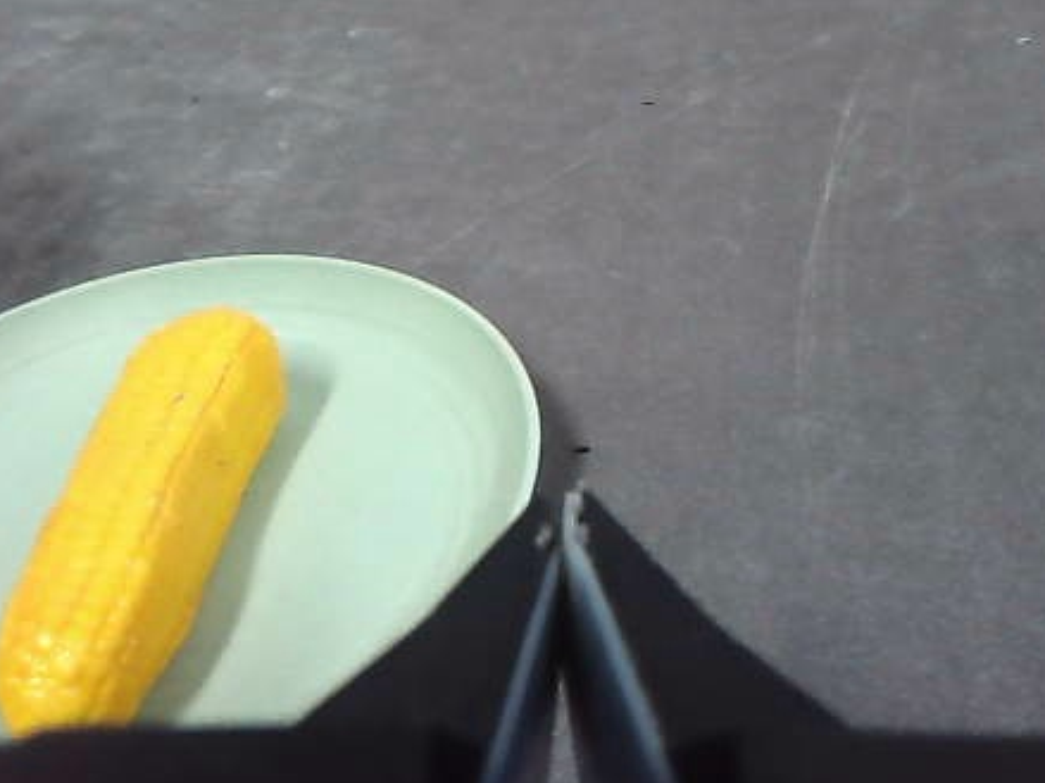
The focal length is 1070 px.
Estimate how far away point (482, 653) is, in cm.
9.0
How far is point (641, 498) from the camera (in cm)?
29.7
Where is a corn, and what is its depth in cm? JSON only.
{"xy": [103, 603], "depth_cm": 22.8}
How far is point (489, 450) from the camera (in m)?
0.301
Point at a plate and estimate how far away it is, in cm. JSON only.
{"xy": [398, 465], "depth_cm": 30.6}
